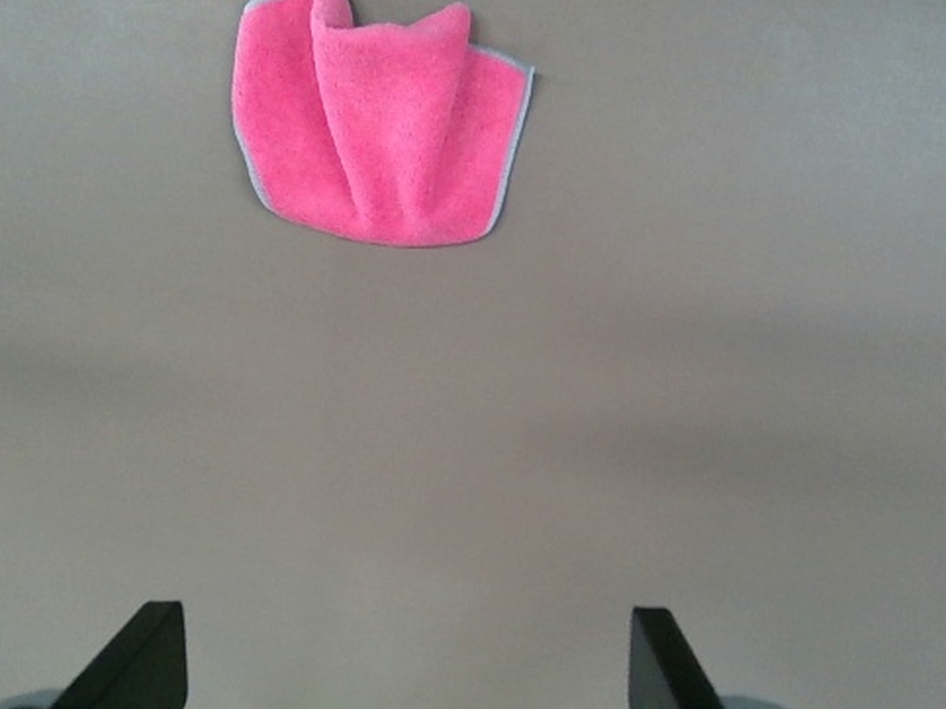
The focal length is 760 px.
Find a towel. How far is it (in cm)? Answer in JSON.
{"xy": [378, 132], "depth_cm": 50.1}
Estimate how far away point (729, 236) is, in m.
0.552
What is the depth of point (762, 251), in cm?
55.5
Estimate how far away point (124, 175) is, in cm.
54.0
